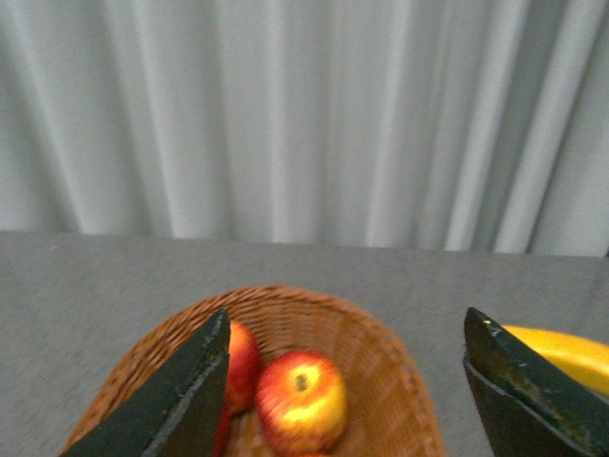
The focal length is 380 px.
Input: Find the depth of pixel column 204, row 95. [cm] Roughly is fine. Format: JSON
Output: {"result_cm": 52}
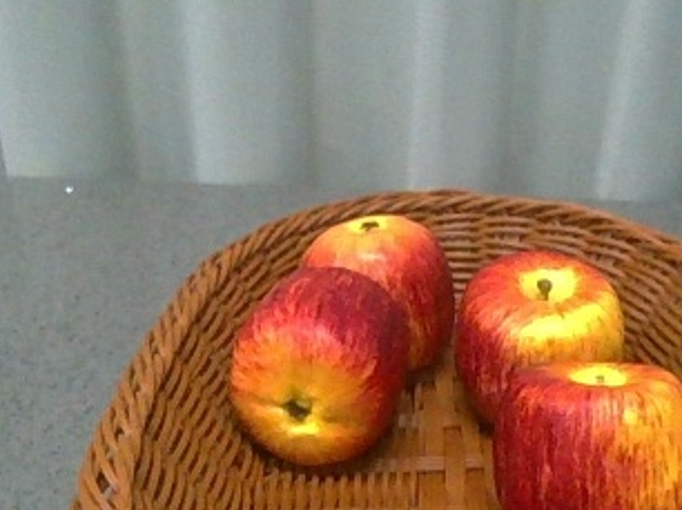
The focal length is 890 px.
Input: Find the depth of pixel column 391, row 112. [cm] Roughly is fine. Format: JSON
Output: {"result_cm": 67}
